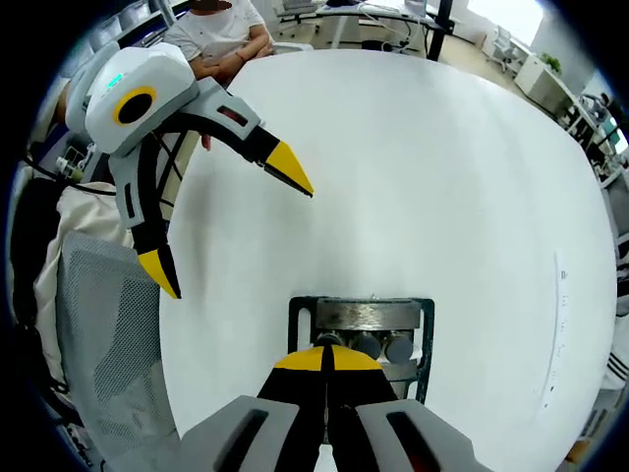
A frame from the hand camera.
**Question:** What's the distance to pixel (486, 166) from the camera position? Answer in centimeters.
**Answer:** 21.1 centimeters

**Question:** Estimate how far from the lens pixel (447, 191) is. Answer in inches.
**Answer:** 8.1 inches

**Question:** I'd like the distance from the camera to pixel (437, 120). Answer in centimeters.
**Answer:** 23.3 centimeters

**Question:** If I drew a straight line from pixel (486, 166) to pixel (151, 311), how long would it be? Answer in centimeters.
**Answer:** 51.7 centimeters

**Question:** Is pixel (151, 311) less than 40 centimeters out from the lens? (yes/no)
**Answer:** yes

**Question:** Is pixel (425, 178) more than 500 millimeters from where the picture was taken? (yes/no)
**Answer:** no

